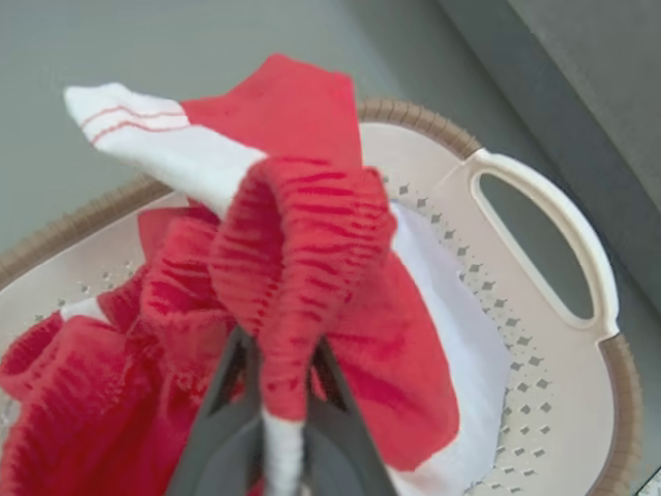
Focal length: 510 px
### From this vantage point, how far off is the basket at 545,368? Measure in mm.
296

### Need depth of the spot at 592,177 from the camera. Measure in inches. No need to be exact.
17

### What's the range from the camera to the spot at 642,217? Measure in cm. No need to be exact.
39

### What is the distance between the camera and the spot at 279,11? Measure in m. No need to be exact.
0.48

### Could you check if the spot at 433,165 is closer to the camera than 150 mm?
no

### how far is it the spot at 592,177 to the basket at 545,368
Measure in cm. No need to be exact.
19

